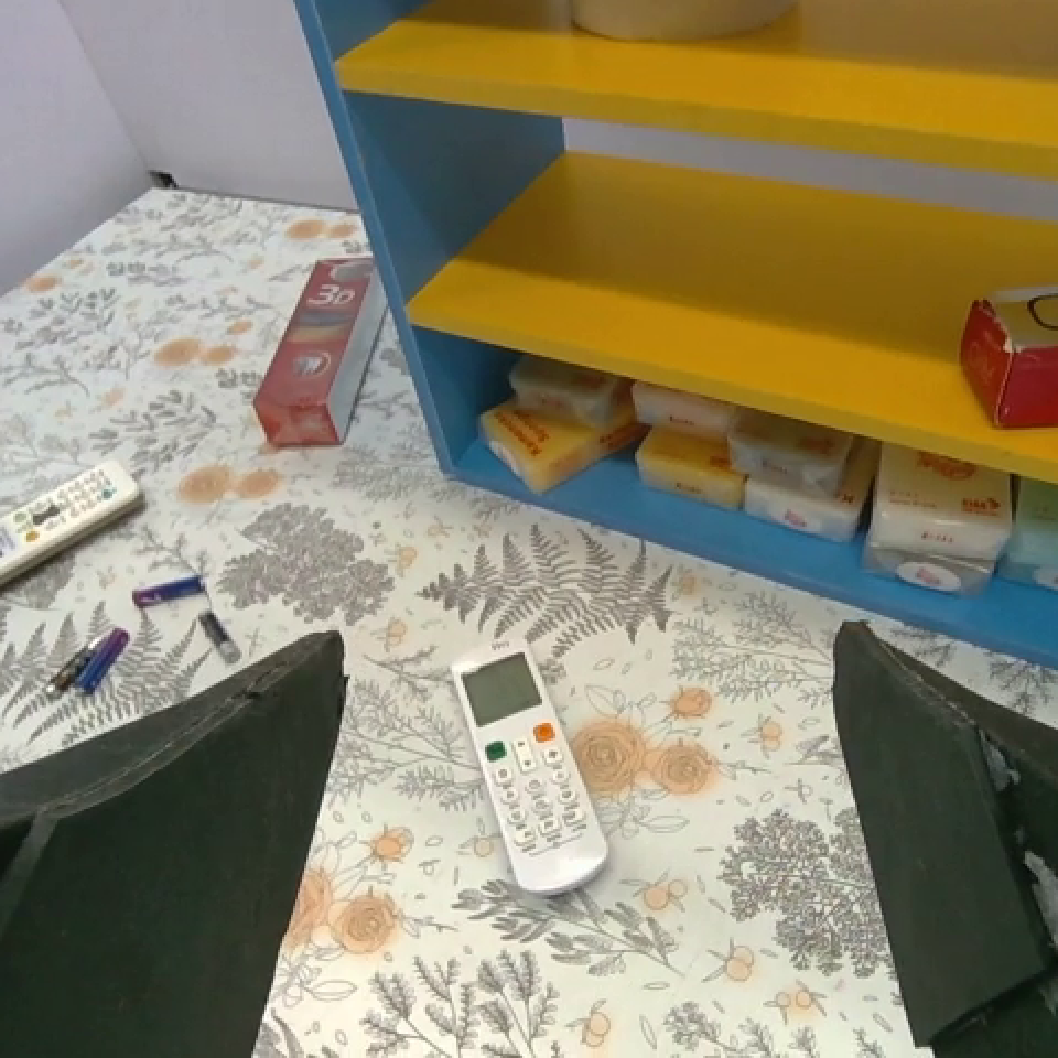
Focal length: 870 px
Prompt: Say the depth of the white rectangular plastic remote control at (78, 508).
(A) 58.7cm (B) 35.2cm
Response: A

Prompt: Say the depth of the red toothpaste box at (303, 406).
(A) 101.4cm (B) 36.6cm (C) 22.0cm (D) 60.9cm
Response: D

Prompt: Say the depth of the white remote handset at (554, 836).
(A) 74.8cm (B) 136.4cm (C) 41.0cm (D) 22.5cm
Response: C

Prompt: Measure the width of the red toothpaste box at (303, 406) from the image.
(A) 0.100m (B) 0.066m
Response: B

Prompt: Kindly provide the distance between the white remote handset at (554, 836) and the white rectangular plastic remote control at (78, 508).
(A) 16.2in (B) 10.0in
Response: A

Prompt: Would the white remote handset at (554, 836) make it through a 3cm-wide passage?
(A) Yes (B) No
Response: B

